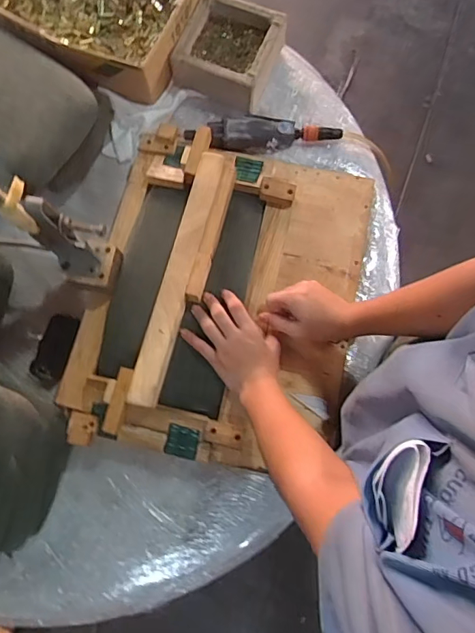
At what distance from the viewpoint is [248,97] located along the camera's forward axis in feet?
2.737

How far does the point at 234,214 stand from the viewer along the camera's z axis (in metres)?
0.774

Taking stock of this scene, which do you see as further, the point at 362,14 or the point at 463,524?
the point at 362,14

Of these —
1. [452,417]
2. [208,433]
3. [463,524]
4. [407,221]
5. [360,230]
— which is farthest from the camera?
[407,221]

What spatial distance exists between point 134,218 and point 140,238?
0.064m

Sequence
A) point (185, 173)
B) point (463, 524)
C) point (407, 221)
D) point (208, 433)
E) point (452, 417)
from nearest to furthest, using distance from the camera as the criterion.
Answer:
point (463, 524)
point (452, 417)
point (208, 433)
point (185, 173)
point (407, 221)

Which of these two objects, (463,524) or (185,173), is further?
(185,173)

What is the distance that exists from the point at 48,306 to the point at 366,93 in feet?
4.887

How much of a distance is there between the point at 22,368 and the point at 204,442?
33.0cm

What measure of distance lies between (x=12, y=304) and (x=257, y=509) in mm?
537

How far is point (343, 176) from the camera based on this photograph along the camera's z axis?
836 millimetres

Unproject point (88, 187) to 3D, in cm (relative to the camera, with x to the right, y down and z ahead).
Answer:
(-27.7, -24.0, 86.6)

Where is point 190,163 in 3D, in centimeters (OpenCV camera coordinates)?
(-7.5, -24.6, 74.7)

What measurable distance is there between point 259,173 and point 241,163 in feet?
0.115

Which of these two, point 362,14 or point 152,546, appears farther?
point 362,14

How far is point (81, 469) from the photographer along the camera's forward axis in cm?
73.6

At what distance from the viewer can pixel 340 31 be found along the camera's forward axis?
1.853 m

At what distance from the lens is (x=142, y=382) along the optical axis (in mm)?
654

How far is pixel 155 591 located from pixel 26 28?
958 mm

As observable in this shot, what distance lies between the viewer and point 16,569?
0.703 metres

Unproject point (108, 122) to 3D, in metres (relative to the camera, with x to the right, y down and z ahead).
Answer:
(-0.242, -0.365, 0.874)

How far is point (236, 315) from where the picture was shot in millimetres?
689

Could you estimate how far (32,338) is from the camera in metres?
0.788
